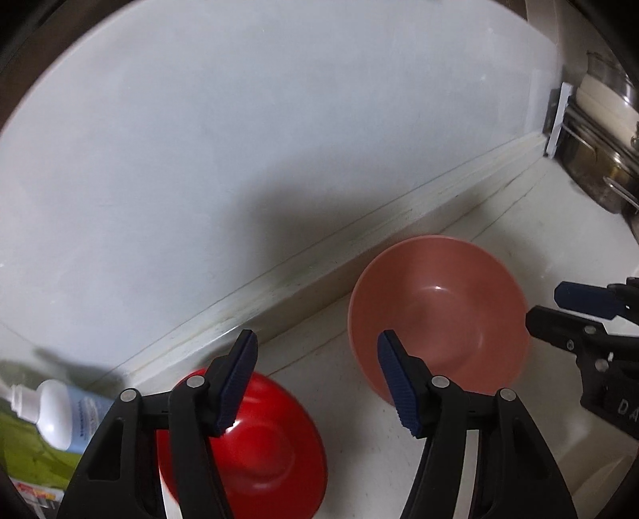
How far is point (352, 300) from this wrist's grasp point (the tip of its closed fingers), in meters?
0.037

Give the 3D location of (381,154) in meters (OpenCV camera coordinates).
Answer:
(0.043, -0.078, 0.147)

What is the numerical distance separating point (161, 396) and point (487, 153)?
0.339m

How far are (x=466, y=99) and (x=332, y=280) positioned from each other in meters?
0.196

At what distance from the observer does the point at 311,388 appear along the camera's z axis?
179 millimetres

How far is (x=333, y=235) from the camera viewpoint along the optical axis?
0.590 ft

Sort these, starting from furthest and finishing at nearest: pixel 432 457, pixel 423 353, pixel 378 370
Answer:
pixel 423 353 → pixel 378 370 → pixel 432 457

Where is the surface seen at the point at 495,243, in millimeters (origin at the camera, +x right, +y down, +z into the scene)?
(192, -30, 211)

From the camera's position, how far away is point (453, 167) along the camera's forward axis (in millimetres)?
194

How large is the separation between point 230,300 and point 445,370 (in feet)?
0.551

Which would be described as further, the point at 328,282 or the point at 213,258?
the point at 328,282

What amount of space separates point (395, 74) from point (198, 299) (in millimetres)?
195

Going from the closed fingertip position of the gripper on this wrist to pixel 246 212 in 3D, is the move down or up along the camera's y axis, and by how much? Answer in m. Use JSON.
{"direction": "up", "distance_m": 0.068}

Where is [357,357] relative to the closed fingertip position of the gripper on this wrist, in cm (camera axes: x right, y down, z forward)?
(2.4, 1.5, 0.5)

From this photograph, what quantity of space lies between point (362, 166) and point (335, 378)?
0.514 ft

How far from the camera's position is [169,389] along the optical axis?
0.618 ft

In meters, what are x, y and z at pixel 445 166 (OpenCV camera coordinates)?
(0.119, -0.096, 0.188)

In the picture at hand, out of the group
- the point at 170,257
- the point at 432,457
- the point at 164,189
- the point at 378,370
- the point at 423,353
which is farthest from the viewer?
the point at 423,353

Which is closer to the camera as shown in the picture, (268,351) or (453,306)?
(453,306)

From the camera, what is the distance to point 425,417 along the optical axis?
0.062 m

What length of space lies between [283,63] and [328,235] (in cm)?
12.1

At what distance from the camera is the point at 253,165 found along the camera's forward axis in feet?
0.370

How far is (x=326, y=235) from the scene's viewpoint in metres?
0.177

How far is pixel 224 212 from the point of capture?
0.124 metres

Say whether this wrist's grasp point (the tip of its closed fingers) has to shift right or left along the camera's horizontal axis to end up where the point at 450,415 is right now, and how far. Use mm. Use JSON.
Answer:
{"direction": "right", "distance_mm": 40}

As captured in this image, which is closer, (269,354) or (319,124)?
(319,124)

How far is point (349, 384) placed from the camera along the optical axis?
175 millimetres
